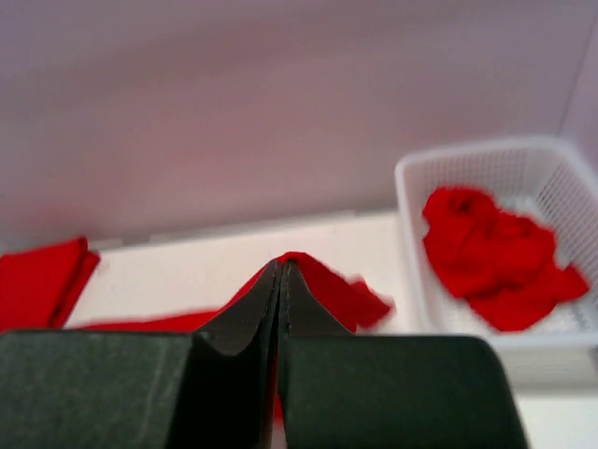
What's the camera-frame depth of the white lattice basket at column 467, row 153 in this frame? Estimated at 60.4 centimetres.
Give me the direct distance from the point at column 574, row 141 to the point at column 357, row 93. 33.9 centimetres or so.
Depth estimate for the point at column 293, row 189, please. Its depth is about 69.9 centimetres.
